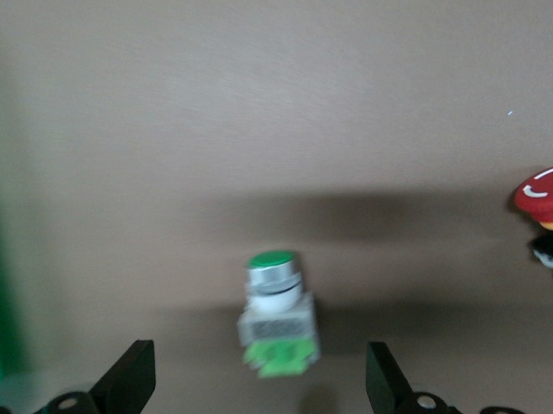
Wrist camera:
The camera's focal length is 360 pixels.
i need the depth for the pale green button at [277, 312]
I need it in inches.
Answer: 7.6
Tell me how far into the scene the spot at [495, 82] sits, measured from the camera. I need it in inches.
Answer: 7.3
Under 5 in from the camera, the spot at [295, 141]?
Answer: no
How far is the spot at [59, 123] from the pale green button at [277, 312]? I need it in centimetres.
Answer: 16.6
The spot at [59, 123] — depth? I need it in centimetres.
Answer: 21.3
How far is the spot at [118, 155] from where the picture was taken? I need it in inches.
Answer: 8.4
